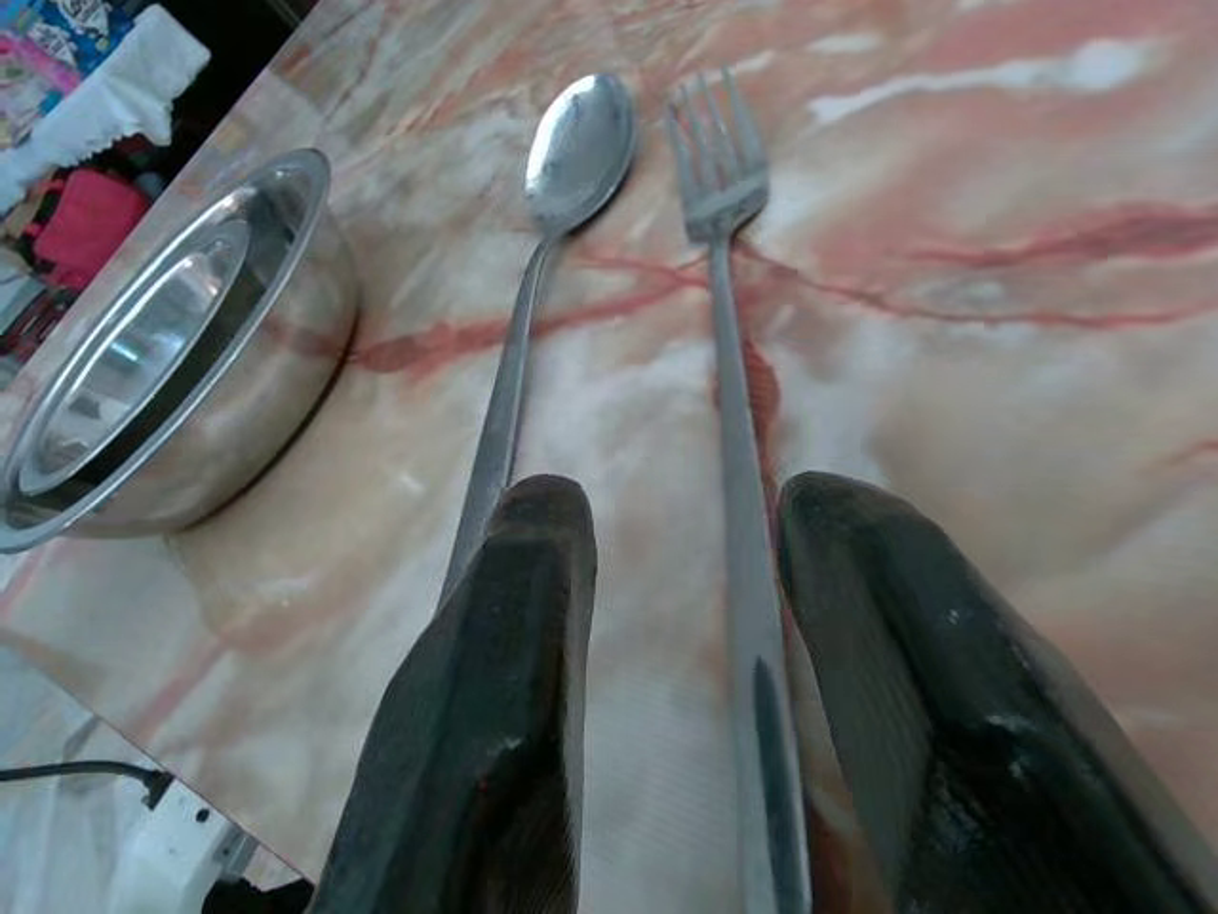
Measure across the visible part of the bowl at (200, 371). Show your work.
Physical size ≈ 12.2 cm
Edge pixels: (71, 532), (328, 213)
Size in pixels = √((328 − 71)² + (532 − 213)²) = 410 px
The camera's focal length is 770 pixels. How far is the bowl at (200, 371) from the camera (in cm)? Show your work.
Distance = focal length × physical size / size in pixels = 770 × 12.2 / 410 = 22.9 cm
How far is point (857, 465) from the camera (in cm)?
12.7
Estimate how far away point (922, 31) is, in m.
0.186
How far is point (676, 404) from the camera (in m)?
0.160
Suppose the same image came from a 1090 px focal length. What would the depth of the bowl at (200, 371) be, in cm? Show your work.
Distance = focal length × physical size / size in pixels = 1090 × 12.2 / 410 = 32.4 cm
